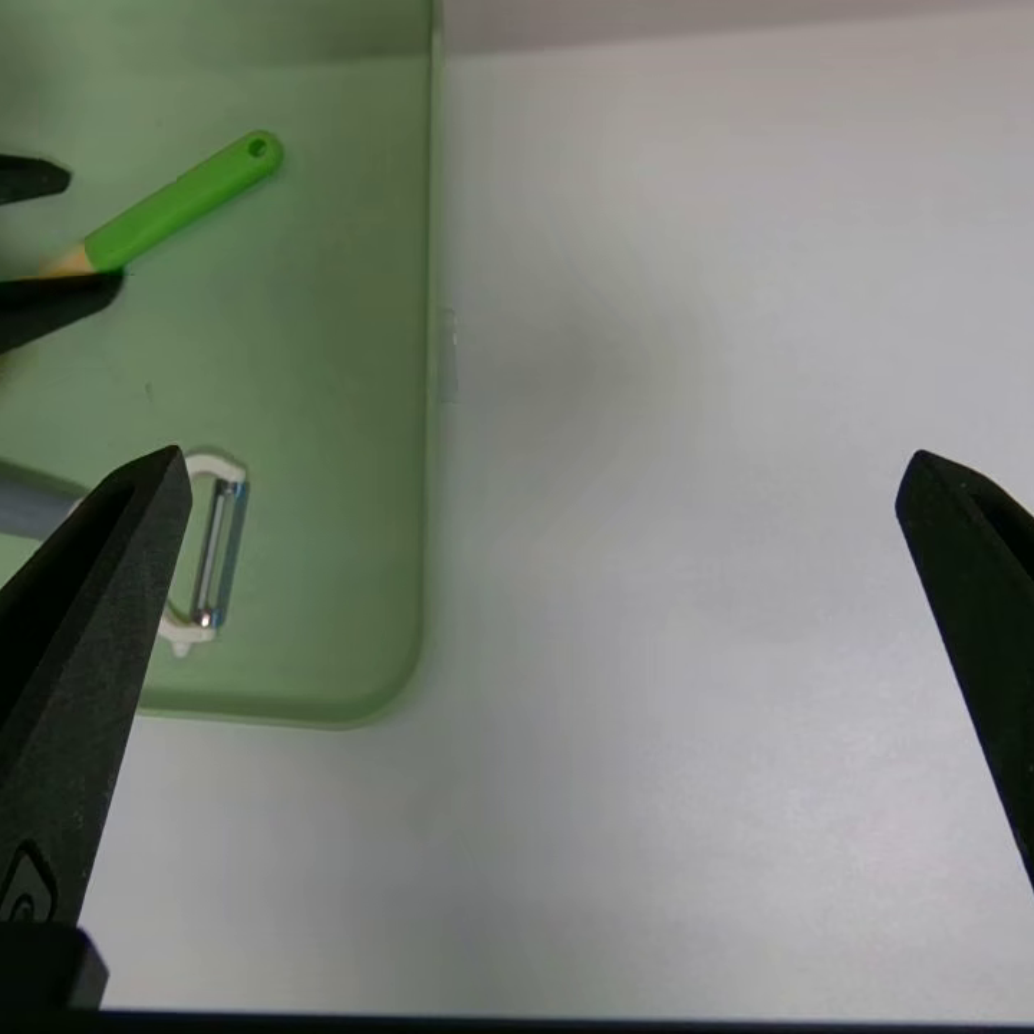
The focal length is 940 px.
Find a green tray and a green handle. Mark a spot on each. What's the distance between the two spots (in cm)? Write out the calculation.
Green tray: pixel (257, 354), depth ≈ 32.6 cm
Green handle: pixel (244, 162), depth ≈ 31.2 cm
Offset in the image plane ≈ 6.2 cm
Depth offset = 32.6 - 31.2 = 1.4 cm
Total distance = sqrt(offset in the image plane^2 + depth offset^2) = sqrt(6.2^2 + 1.4^2) = 6.4 cm
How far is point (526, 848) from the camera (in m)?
0.311
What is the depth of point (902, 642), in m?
0.286
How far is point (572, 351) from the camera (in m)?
0.305
